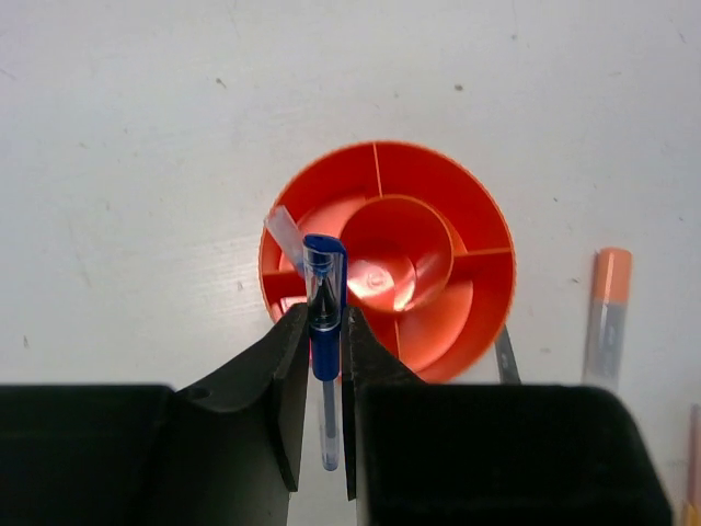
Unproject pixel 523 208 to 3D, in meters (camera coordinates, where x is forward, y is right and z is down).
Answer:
(0.355, 0.150, -0.048)

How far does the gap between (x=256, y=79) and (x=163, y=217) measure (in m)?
0.143

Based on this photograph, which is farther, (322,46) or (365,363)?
(322,46)

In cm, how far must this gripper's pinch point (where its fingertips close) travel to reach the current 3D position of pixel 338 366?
2.2

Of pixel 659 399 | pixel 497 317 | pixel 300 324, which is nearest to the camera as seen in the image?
pixel 300 324

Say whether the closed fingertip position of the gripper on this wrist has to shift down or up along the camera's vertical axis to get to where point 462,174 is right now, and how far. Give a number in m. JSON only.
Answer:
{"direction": "up", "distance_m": 0.073}

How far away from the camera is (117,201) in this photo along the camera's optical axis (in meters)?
0.347

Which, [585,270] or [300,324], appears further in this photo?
[585,270]

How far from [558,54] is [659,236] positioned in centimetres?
18.2

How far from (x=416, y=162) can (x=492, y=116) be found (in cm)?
14.7

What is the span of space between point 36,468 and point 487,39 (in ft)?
1.447

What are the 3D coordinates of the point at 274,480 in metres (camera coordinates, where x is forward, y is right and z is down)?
(0.077, -0.012, 0.038)

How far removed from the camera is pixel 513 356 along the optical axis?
33.2 cm

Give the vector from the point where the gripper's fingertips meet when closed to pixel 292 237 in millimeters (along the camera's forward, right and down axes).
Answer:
(74, -20, -32)

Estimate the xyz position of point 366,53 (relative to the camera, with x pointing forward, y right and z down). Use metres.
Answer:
(0.377, 0.021, -0.188)

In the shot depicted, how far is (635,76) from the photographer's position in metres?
0.380

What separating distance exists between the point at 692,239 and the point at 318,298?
1.218ft

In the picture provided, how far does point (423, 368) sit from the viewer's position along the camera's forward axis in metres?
0.290

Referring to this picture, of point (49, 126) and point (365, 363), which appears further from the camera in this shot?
point (49, 126)

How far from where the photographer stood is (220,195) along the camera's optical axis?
1.149 feet

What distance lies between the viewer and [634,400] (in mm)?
330

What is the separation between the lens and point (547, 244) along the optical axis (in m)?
0.350

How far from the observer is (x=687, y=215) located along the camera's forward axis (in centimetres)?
35.8

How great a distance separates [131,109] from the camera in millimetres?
362

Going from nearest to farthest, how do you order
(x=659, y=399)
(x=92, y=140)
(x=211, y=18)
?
(x=659, y=399)
(x=92, y=140)
(x=211, y=18)

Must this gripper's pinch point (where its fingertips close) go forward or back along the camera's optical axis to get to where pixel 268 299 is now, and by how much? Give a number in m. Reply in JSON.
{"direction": "forward", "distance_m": 0.092}

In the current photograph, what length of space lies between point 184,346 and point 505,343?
24.8cm
